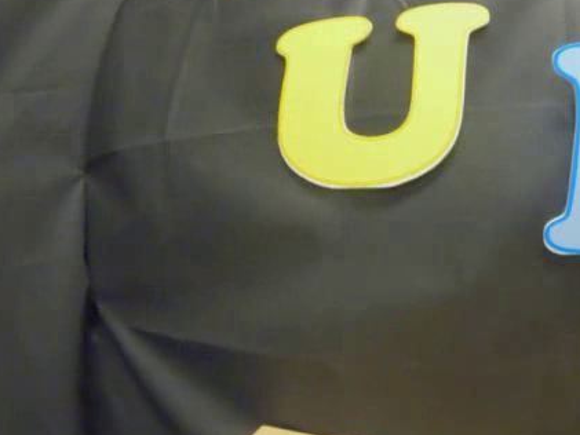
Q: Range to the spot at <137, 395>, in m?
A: 0.882 meters
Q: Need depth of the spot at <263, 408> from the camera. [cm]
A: 72.6 centimeters
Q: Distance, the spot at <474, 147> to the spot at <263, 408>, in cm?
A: 59.7 centimeters
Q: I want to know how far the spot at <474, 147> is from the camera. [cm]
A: 54.7 centimeters
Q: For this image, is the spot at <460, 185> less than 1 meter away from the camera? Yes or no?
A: yes
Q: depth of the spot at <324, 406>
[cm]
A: 66.6 centimeters
